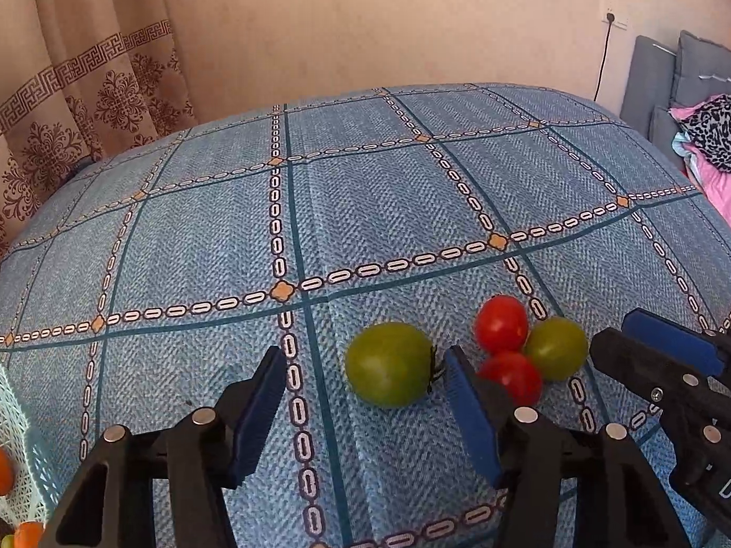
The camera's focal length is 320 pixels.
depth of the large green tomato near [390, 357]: 11cm
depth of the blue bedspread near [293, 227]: 19cm
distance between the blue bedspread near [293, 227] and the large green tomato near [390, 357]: 11cm
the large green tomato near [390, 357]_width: 3cm
